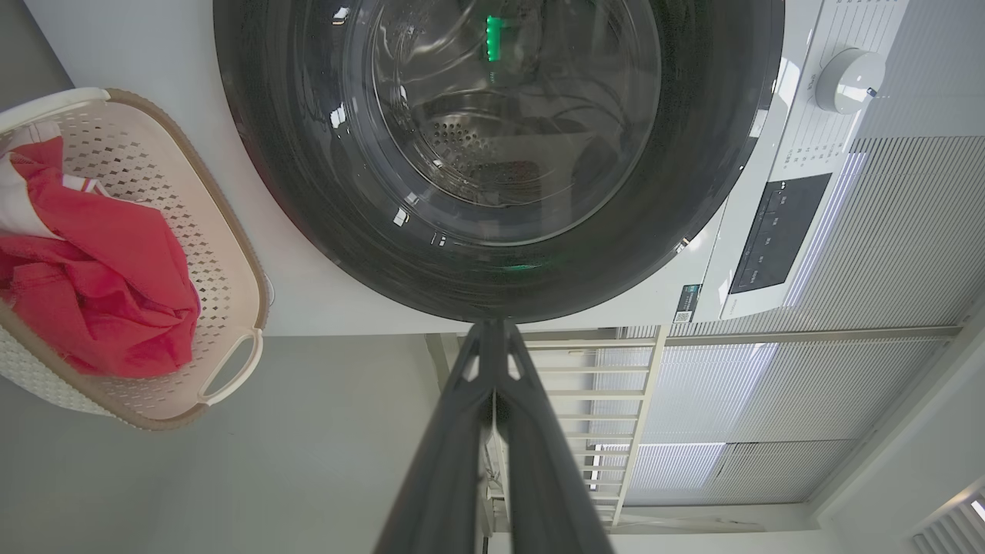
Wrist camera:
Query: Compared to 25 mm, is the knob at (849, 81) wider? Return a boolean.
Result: True
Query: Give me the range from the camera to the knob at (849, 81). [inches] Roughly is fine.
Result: About 14 in
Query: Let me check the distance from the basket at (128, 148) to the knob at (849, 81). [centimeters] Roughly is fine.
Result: About 75 cm
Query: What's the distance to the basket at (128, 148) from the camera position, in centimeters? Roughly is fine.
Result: About 38 cm
